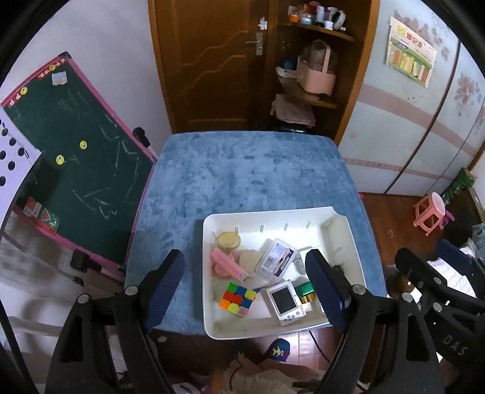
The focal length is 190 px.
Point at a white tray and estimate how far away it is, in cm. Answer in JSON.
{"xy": [349, 233], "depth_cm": 35.2}
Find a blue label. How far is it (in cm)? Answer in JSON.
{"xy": [277, 256], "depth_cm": 37.4}
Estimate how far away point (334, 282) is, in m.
0.08
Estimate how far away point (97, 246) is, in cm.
42.8
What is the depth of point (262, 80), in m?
1.21
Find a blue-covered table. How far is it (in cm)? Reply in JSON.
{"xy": [242, 176], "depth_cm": 54.1}
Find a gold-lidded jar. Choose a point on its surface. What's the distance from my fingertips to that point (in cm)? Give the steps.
Where the fingertips would meet: at (242, 251), depth ≈ 13.1 cm
Gold-lidded jar: at (228, 240), depth ≈ 40.6 cm
Ahead = object depth - fingertip depth = 40.6 - 13.1 = 27.5 cm
Right of the fingertips ≈ -3.2 cm
Down from the fingertips ≈ 4.8 cm
Distance = √(ahead² + right² + down²) = √(27.5² + (-3.2)² + 4.8²) = 28.1 cm
